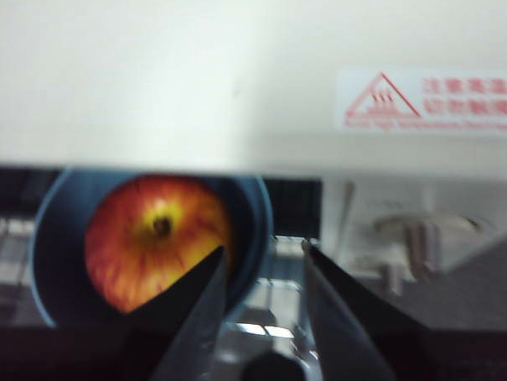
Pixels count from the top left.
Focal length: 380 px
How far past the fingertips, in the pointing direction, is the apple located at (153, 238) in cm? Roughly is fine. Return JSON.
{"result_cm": 4}
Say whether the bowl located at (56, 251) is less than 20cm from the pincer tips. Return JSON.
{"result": true}
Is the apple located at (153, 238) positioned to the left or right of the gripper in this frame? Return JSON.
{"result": "left"}
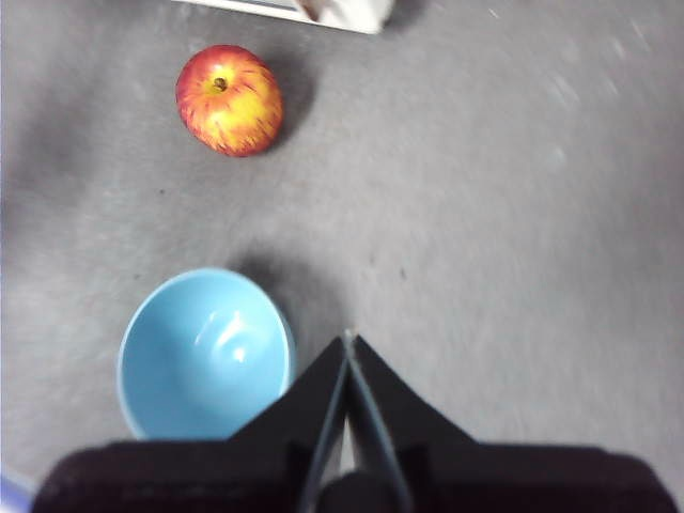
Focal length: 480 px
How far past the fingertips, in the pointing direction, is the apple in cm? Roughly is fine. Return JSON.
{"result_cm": 23}
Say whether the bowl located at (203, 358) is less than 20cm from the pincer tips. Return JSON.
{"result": false}
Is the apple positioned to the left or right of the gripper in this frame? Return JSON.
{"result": "left"}
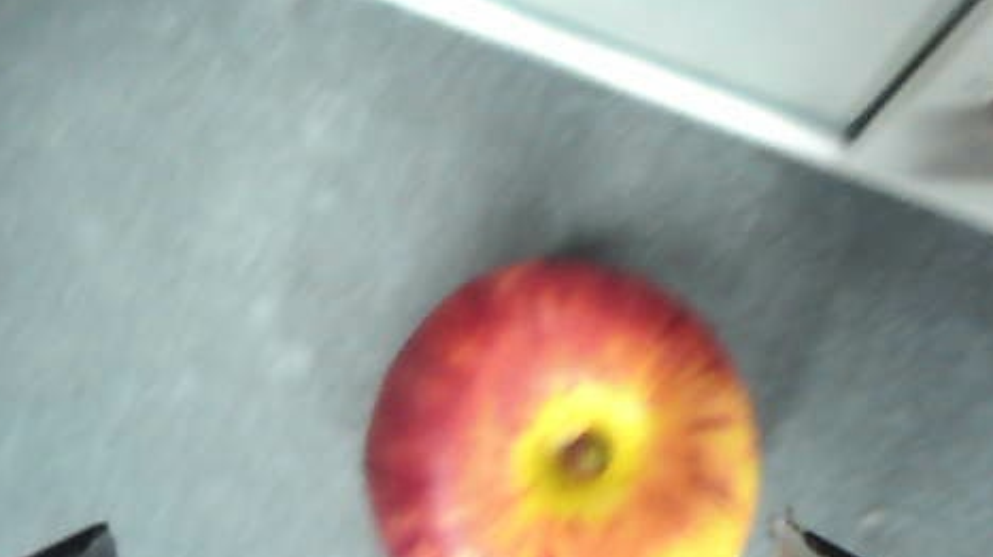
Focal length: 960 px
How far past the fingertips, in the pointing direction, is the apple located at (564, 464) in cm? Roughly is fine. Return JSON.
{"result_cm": 3}
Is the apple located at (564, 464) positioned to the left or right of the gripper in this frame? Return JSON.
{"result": "right"}
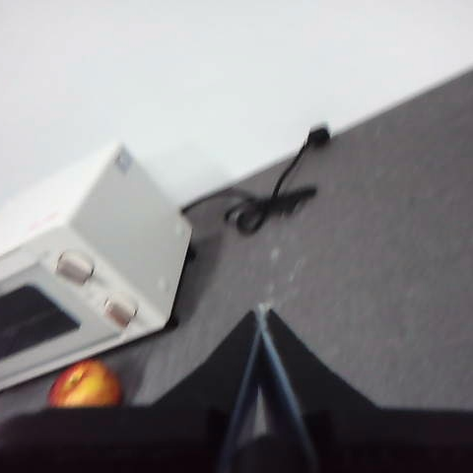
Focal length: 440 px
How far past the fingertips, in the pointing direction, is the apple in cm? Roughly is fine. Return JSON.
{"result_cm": 27}
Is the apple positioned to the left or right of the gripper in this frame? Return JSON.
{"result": "left"}
